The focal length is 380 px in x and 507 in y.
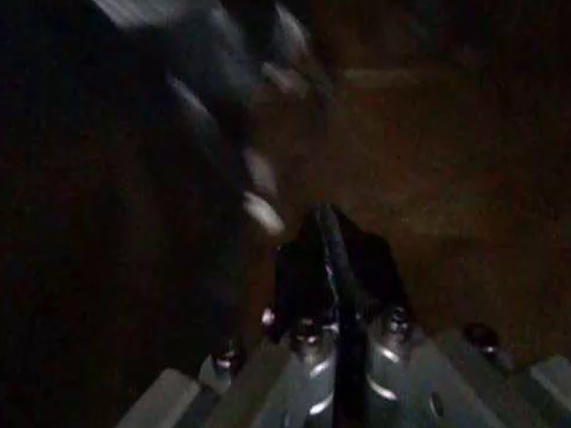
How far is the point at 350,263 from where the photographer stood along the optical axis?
0.357ft

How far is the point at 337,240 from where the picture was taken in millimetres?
118

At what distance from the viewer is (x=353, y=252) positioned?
0.113 metres

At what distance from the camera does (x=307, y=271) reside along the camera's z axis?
10.9cm
